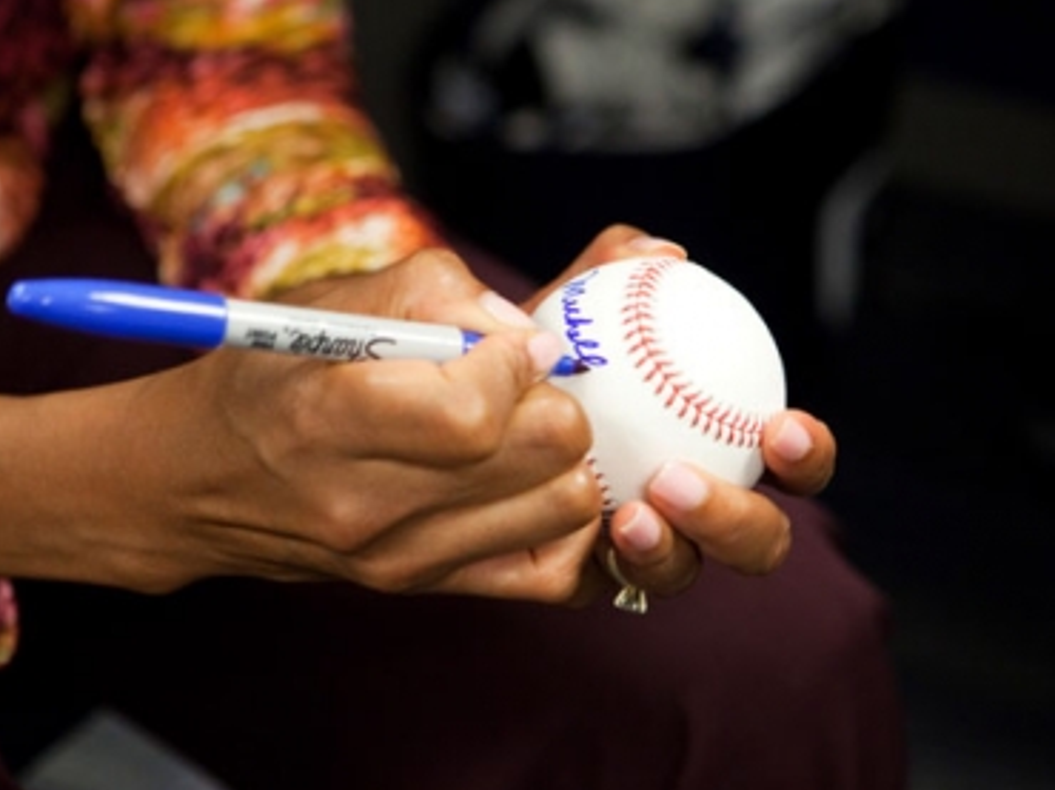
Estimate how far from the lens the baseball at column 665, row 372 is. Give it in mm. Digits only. 837
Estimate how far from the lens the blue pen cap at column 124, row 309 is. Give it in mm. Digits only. 737
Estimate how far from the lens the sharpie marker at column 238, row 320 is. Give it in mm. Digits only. 742
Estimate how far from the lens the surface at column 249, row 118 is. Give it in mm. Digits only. 1050
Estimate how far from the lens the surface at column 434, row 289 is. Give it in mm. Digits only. 813
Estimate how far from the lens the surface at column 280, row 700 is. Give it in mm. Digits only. 968
